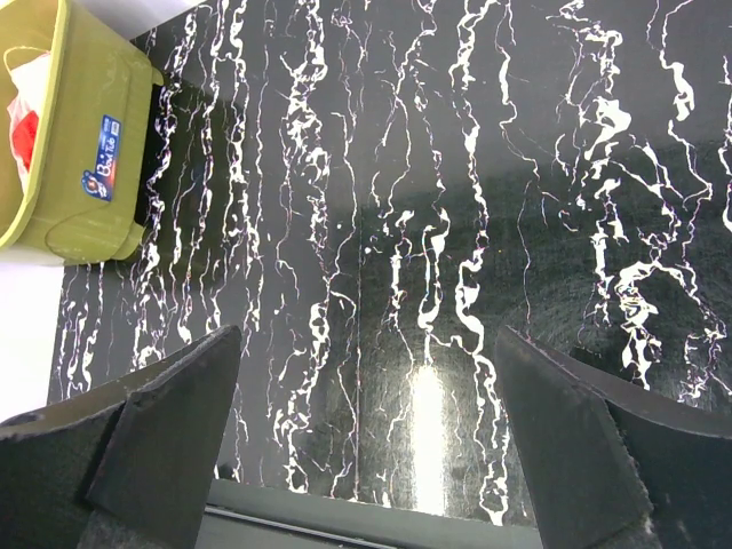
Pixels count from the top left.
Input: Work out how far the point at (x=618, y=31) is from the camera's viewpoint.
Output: 39.8 centimetres.
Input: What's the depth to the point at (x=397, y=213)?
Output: 47.4 centimetres.
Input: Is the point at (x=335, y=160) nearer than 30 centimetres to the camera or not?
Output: No.
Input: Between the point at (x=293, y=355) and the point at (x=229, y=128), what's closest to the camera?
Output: The point at (x=293, y=355).
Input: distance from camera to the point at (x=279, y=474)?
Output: 49.0 centimetres.
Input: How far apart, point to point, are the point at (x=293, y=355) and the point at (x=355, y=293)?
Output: 10.3 centimetres.
